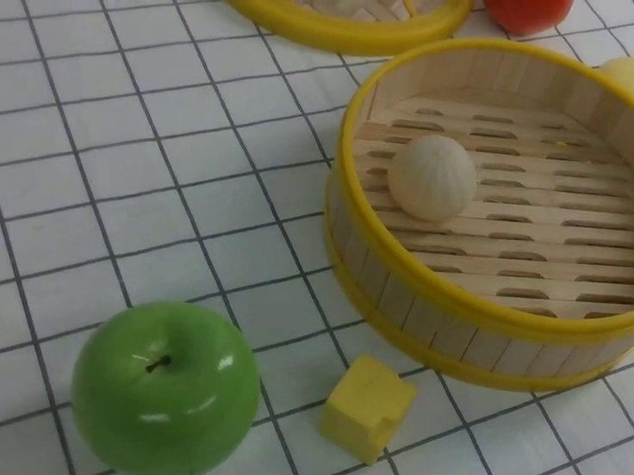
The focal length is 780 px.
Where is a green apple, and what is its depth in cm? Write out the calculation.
Pixel: (164, 385)
Edge pixels: (71, 391), (259, 391)
Apparent size = 259 - 71 = 188 px
Real size ≈ 7.8 cm
Depth = focal length × real size / apparent size = 780 × 7.8 / 188 = 32.4 cm
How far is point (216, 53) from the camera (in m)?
0.528
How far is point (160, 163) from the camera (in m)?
0.469
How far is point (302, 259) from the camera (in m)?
0.456
